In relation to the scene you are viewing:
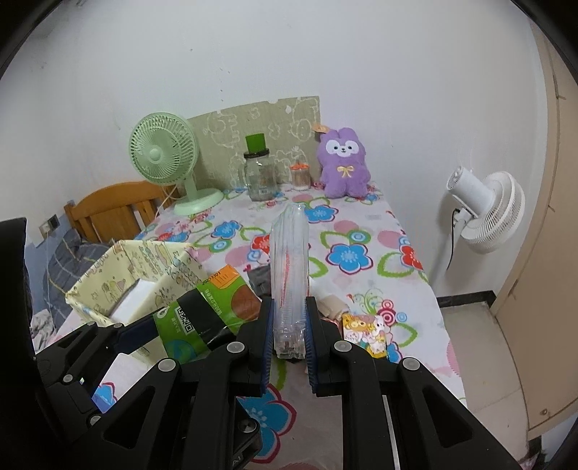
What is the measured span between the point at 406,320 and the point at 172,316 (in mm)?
266

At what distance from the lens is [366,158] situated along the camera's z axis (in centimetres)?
64.1

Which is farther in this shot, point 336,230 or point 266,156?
point 266,156

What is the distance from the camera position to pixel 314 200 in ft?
1.91

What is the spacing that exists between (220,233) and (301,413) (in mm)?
416

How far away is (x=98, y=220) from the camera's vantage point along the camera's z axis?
2.889 ft

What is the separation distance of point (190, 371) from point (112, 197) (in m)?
1.09

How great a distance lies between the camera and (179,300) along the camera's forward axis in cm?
14.0

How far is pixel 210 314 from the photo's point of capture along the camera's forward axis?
0.426 feet

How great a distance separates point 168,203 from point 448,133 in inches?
41.45

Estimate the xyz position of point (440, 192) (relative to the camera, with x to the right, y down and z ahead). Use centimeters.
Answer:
(55.8, -20.0, 65.5)

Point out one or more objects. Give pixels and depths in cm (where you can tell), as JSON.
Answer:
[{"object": "long clear plastic pack", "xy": [291, 275]}, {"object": "yellow box", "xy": [146, 275], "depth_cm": 34.8}, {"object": "yellow patterned packet", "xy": [367, 334], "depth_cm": 21.6}, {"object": "white fan", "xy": [484, 213]}]

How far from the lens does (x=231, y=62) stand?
0.50 metres

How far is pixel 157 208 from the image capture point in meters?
0.84

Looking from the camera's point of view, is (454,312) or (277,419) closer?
(277,419)

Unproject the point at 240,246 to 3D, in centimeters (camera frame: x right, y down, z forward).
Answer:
(-9.5, -0.3, 44.1)

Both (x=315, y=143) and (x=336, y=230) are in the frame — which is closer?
(x=336, y=230)

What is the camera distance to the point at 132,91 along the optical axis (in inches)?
21.10
